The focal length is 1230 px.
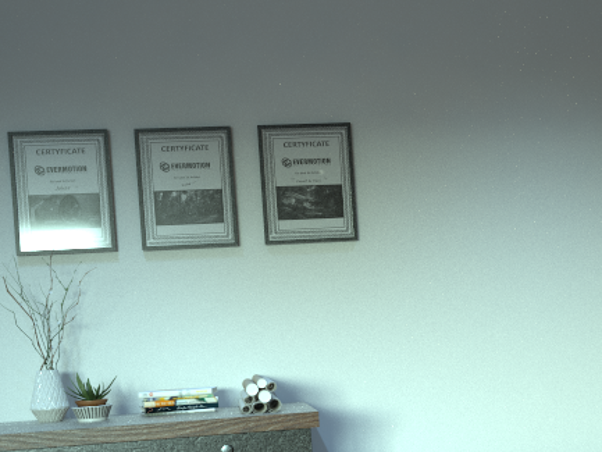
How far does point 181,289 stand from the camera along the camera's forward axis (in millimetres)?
5080

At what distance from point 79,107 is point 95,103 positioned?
0.06m

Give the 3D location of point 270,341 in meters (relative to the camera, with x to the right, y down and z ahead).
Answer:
(-0.13, 0.47, 5.09)

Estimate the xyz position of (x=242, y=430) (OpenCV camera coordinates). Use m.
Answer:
(-0.20, 0.71, 4.29)

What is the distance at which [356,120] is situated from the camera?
520 centimetres

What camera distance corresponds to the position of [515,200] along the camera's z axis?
521cm

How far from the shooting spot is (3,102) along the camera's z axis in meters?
5.10

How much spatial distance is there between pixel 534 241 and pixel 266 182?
3.79ft

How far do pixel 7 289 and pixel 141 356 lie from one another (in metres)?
0.58

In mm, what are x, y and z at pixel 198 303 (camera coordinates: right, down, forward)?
(-415, 319, 5082)

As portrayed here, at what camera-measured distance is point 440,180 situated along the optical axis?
520 centimetres

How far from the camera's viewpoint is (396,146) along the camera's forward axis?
5197mm

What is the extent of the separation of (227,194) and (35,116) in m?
0.80

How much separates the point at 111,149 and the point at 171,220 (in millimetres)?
365

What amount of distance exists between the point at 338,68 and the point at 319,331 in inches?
42.8

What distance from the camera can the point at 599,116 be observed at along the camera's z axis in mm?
5271

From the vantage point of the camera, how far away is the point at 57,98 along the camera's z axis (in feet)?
16.8

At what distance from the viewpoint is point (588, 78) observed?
5.28m
